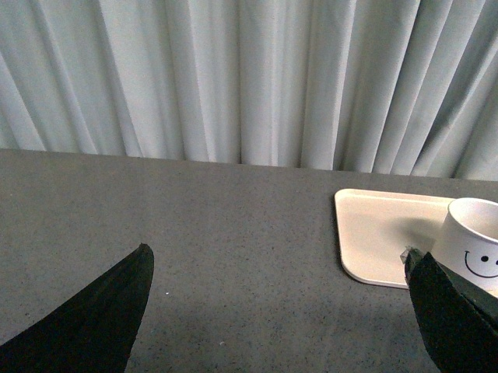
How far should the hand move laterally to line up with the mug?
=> 25.2 cm right
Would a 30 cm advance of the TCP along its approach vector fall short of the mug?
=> no
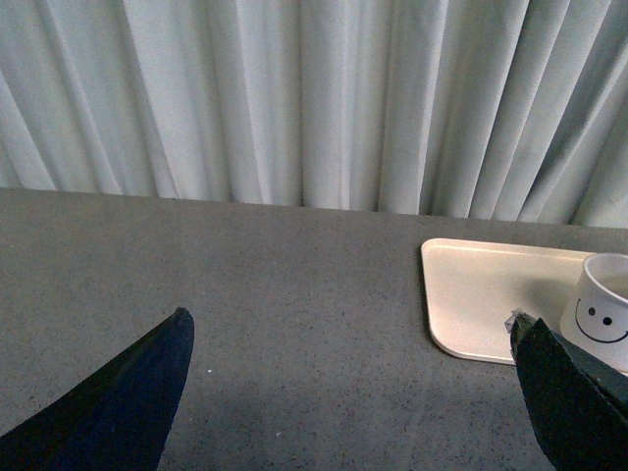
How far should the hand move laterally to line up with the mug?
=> 25.9 cm right
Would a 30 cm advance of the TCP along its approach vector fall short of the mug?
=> no
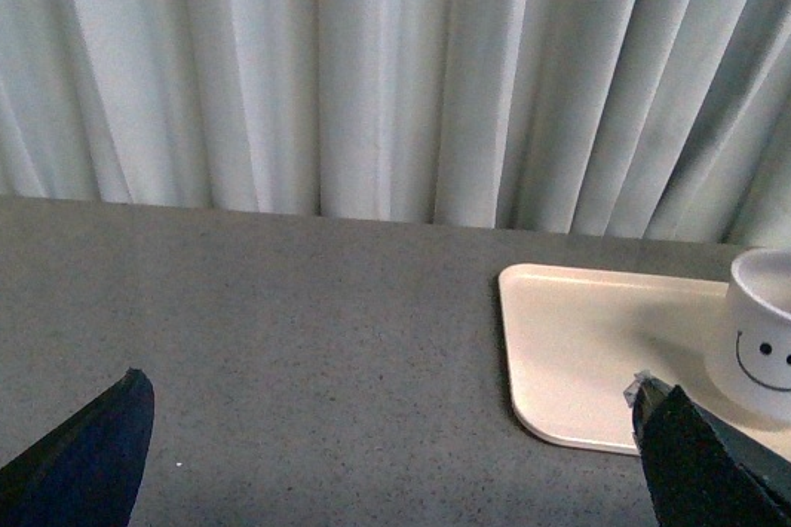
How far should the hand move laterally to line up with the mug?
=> 26.0 cm right
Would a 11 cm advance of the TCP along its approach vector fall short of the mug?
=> yes
